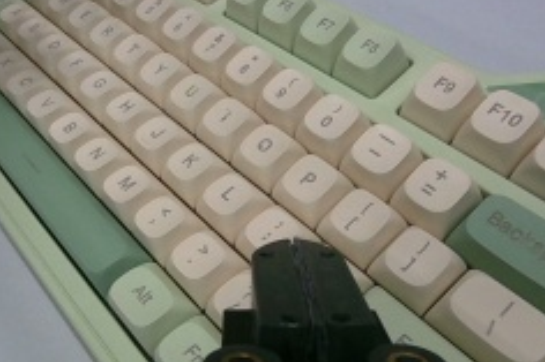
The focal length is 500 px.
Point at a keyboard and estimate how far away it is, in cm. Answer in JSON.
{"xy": [183, 116], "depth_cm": 17.0}
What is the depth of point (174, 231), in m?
0.144
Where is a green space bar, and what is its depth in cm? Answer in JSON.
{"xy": [98, 243], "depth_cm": 14.9}
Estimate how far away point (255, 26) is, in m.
0.185
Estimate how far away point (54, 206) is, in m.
0.161
